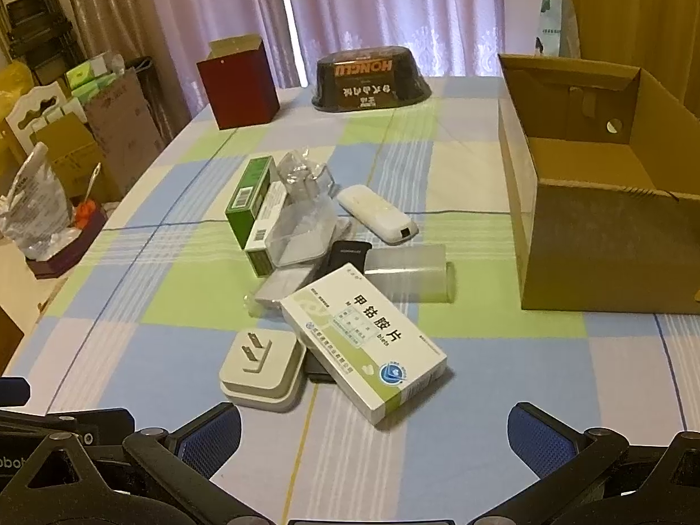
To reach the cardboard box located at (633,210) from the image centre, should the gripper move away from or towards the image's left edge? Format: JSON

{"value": "away from"}

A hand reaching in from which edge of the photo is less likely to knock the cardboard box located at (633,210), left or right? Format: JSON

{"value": "left"}

